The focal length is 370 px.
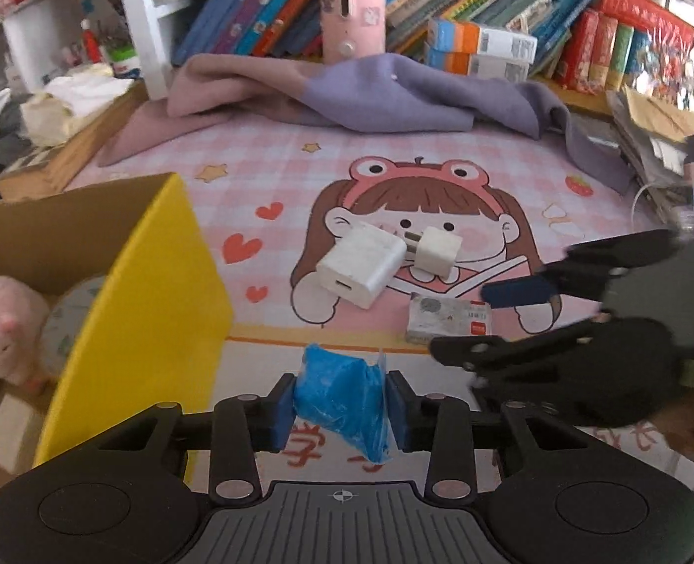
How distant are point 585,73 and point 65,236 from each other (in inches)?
27.34

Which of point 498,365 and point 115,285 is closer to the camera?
point 115,285

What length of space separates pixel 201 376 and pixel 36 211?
0.161 meters

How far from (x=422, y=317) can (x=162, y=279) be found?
0.499 feet

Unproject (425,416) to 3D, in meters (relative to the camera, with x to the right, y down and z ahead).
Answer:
(0.022, 0.037, 0.095)

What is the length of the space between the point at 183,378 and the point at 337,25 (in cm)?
42.9

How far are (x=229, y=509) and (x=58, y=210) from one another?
0.726 feet

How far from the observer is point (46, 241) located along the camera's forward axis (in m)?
0.200

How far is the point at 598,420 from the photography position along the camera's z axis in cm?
10.4

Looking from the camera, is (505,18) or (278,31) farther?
(278,31)

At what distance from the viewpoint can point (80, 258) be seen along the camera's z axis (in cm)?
21.2

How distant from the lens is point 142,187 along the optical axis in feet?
0.538

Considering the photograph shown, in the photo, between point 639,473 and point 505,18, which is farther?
point 505,18

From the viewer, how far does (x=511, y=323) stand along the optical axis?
0.240 metres

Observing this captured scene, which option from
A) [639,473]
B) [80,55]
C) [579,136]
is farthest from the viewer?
[80,55]

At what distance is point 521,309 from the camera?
24.7 cm

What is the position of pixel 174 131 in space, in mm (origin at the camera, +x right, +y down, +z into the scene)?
(-217, -191, 404)

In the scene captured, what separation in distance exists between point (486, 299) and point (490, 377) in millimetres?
92

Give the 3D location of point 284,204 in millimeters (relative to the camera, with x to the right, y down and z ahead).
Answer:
(-55, -69, 322)

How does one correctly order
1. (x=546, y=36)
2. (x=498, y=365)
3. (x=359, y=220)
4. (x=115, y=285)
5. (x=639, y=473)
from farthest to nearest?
(x=546, y=36), (x=359, y=220), (x=498, y=365), (x=115, y=285), (x=639, y=473)

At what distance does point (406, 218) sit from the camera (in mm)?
307

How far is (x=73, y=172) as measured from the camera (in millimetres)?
383

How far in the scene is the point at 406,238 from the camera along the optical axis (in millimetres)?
272
